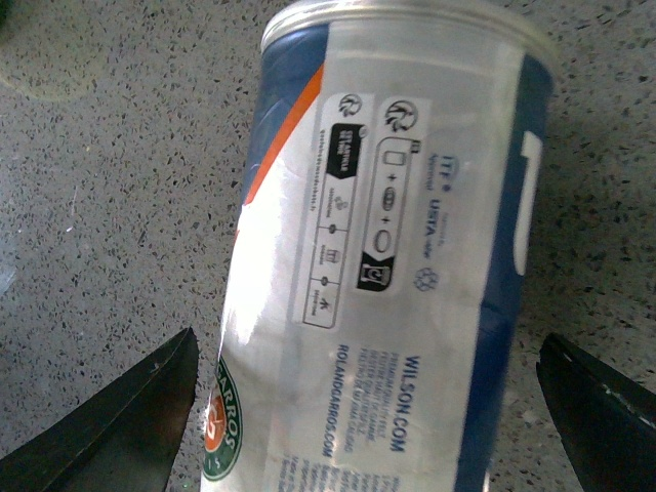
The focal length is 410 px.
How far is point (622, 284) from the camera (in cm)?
11.9
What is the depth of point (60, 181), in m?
0.208
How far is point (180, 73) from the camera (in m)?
0.182
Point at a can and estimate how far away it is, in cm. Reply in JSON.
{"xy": [376, 269], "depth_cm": 7.1}
